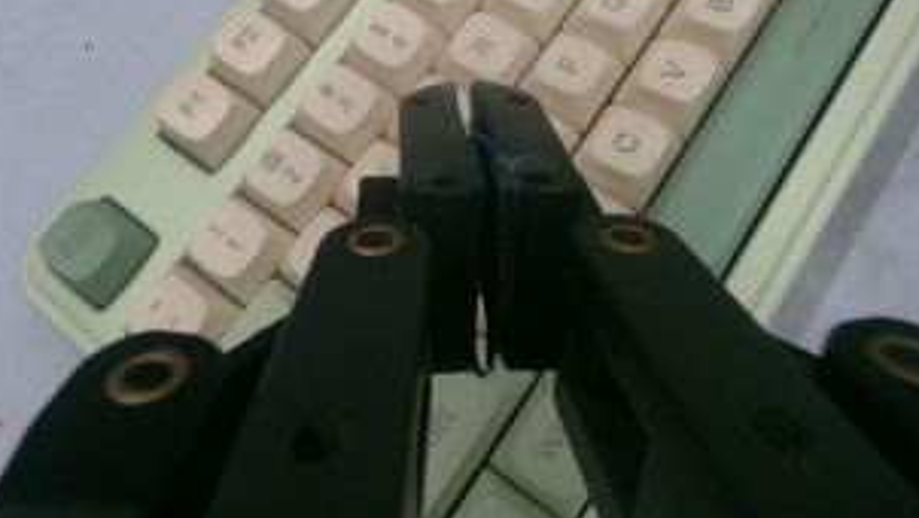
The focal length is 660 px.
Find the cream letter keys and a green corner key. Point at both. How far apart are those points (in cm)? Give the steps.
Cream letter keys: pixel (576, 13), depth ≈ 14.6 cm
Green corner key: pixel (95, 248), depth ≈ 13.8 cm
Difference across the image ≈ 11.5 cm
Depth difference = 14.6 − 13.8 = 0.8 cm
Straight-line distance = √(difference across the image² + depth difference²) = √(11.5² + 0.8²) = 11.5 cm
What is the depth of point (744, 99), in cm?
13.2
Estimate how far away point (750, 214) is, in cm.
12.5
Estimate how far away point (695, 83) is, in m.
0.133
